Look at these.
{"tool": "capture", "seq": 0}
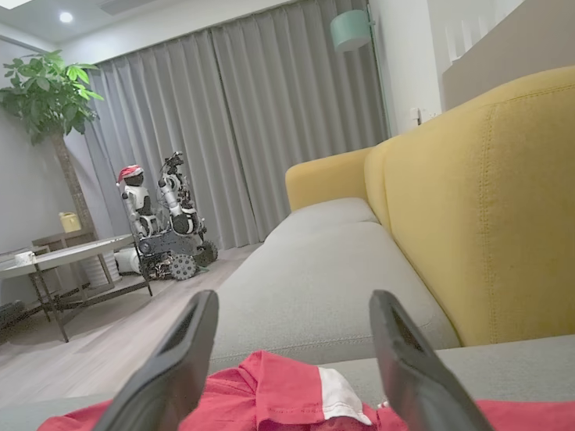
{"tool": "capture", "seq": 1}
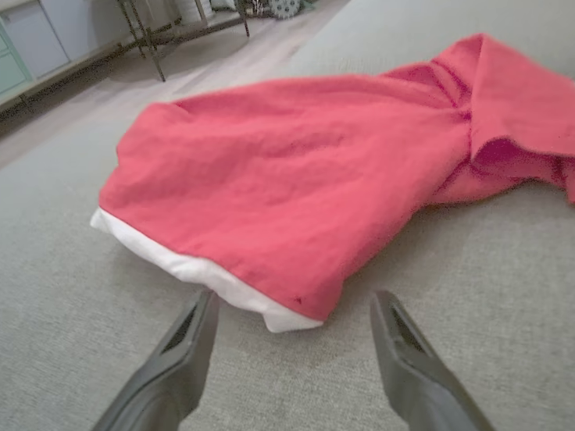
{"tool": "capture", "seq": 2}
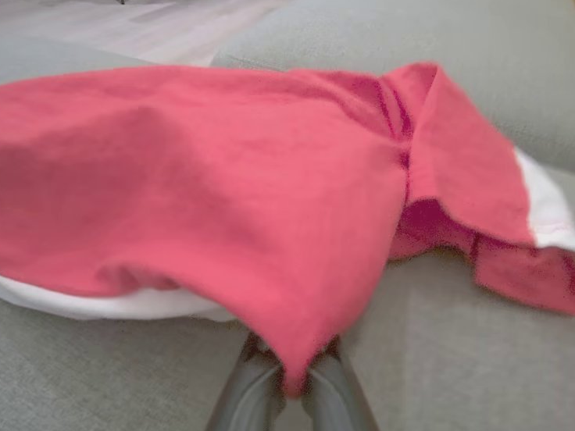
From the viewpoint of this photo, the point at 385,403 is 15 centimetres away.
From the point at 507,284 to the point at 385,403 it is 9 centimetres.
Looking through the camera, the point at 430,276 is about 20 centimetres away.
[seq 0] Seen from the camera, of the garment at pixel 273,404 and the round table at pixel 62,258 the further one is the round table.
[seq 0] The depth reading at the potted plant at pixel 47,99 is 320 centimetres.
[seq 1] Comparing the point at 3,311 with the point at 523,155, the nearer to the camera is the point at 523,155.
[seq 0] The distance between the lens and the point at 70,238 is 300 centimetres.
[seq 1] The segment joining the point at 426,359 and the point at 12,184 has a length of 48 centimetres.
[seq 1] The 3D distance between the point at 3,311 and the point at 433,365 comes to 27 centimetres.
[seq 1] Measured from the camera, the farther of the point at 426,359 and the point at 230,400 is the point at 230,400.
